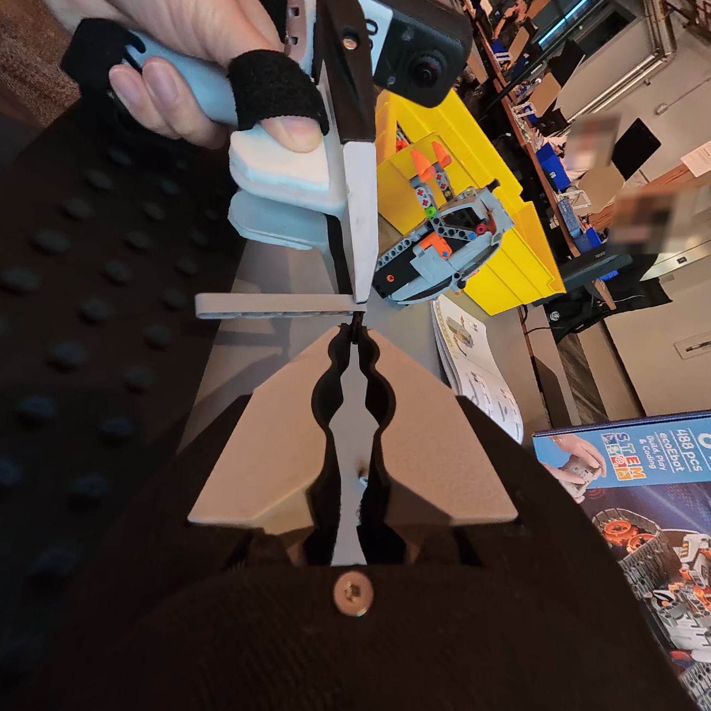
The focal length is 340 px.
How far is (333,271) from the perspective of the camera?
16.8 centimetres

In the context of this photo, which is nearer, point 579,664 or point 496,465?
point 579,664

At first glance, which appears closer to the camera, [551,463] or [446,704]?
[446,704]

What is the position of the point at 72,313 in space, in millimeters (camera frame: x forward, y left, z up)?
(132, 107, 16)

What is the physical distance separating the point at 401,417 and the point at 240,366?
13.3cm

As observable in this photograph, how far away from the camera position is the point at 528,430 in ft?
1.470

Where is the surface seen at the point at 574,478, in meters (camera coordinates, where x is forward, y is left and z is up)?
(0.353, -0.232, -0.130)

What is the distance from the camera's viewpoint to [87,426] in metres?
0.121

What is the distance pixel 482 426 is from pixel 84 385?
0.137m

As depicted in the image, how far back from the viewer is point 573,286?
672 millimetres

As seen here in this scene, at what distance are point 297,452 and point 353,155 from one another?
0.121 m

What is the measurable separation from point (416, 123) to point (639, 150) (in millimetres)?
2326

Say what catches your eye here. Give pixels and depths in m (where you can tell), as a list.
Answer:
- booklet (475, 373): 0.362 m
- grey-and-orange brick model (440, 246): 0.269 m
- beam (274, 306): 0.139 m
- blue box (672, 522): 0.305 m
- yellow bin (506, 259)

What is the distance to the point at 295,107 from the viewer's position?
130 millimetres

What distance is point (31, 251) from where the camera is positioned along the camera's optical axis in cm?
13.1

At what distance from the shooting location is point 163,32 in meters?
0.129

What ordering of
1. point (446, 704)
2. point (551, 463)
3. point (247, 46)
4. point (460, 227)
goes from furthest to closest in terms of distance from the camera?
point (551, 463)
point (460, 227)
point (247, 46)
point (446, 704)

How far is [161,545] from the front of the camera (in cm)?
6.0
